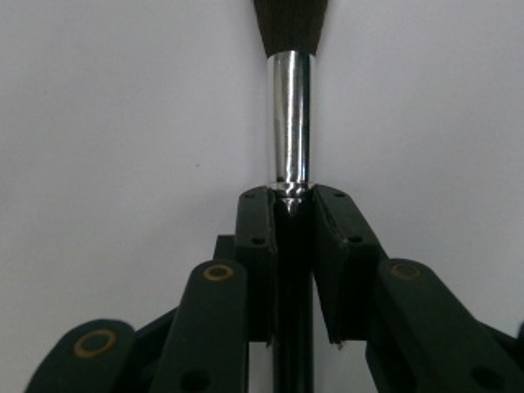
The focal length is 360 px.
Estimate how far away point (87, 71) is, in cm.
11.3
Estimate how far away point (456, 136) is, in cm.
11.1
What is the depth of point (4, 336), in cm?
11.1
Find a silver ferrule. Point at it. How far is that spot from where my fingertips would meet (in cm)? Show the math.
Where the fingertips would meet: at (286, 219), depth ~ 11.4 cm
Silver ferrule: at (290, 64), depth ~ 8.7 cm
Ahead = object depth - fingertip depth = 8.7 - 11.4 = -2.7 cm
Right of the fingertips ~ -0.1 cm
Down from the fingertips ~ -4.0 cm
Straight-line distance = sqrt(ahead**2 + right**2 + down**2) = sqrt((-2.7)**2 + (-0.1)**2 + (-4.0)**2) = 4.8 cm
